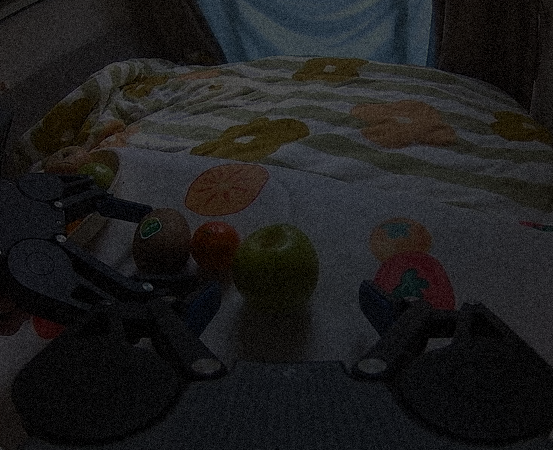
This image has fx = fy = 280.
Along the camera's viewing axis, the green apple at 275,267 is 13 centimetres out.
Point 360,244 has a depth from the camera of 20 centimetres.
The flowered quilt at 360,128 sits 64 centimetres from the camera.
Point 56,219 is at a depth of 15 centimetres.
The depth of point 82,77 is 105 centimetres.
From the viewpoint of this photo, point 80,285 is 12 centimetres away.
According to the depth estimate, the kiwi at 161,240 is 19 centimetres from the camera.
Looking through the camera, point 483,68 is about 86 centimetres away.
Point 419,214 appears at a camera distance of 21 centimetres.
